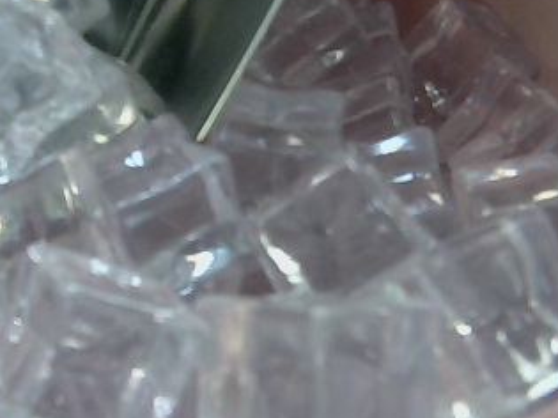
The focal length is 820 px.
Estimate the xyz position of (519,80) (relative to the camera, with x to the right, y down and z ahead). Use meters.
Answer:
(0.057, -0.031, 0.206)

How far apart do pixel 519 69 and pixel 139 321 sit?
0.405 ft

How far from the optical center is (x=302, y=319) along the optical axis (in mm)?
132

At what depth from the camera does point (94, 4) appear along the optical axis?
0.572 ft

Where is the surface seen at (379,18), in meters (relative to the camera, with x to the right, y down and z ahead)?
(0.025, -0.048, 0.214)

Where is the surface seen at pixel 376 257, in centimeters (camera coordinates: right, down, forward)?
(1.8, 0.9, 15.8)

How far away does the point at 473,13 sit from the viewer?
0.21m

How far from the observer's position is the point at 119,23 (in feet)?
0.58

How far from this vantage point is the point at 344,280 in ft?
0.51

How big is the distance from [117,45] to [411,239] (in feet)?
0.24

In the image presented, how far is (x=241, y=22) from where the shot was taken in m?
0.17

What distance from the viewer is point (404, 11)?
0.23 m

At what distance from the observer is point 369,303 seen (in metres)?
0.14

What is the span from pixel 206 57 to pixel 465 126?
7.5 centimetres

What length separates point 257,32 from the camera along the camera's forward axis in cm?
16.9
